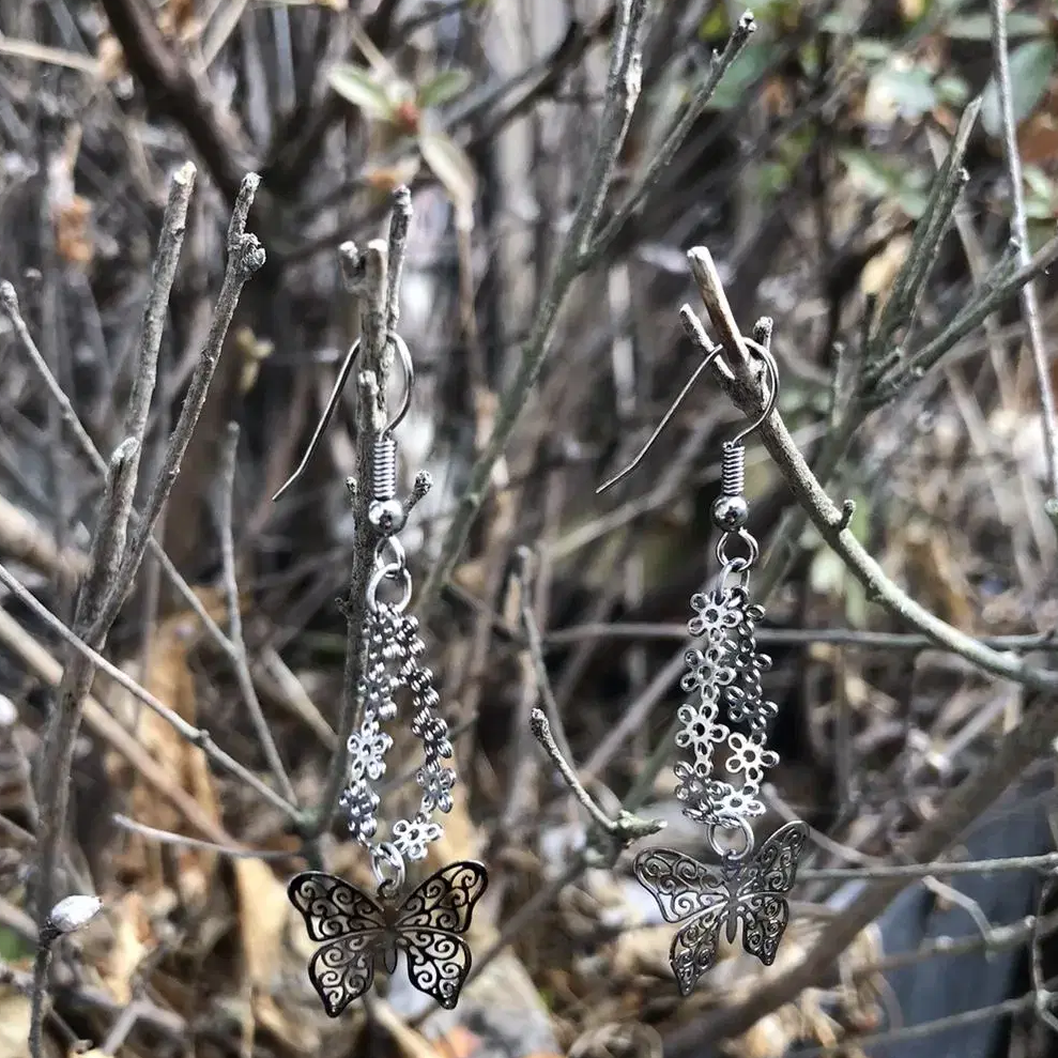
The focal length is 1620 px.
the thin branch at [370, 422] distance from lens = 12.8 cm
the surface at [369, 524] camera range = 13.3 cm
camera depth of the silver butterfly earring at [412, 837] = 14.4 cm
